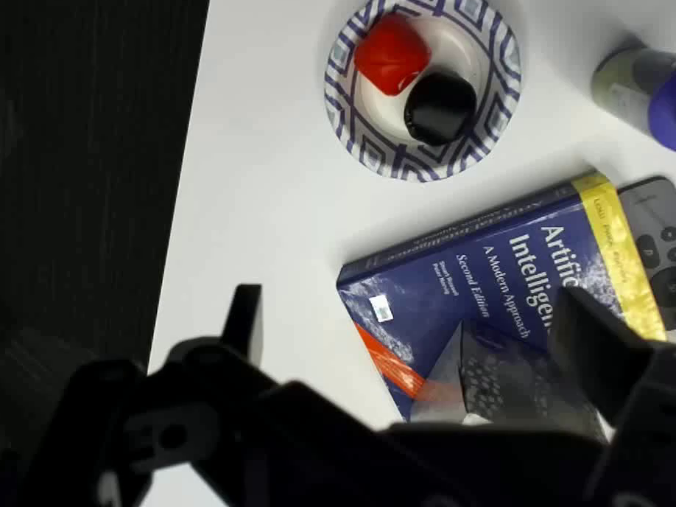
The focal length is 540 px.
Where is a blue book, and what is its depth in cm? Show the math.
Pixel: (481, 272)
Edges: (367, 347), (637, 253)
Apparent span = √((637 - 367)² + (347 - 253)²) = 286 px
Physical span ≈ 23.9 cm
Depth = focal length × physical span / apparent span = 540 × 23.9 / 286 = 45.1 cm
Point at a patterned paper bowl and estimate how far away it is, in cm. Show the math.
Pixel: (465, 30)
Edges: (337, 39), (507, 124)
Apparent span = √((507 - 337)² + (124 - 39)²) = 190 px
Physical span ≈ 14.7 cm
Depth = focal length × physical span / apparent span = 540 × 14.7 / 190 = 41.8 cm
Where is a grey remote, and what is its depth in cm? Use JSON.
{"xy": [648, 198], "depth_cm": 44.2}
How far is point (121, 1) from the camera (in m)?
1.225
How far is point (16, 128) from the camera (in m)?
1.419
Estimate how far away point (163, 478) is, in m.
0.730
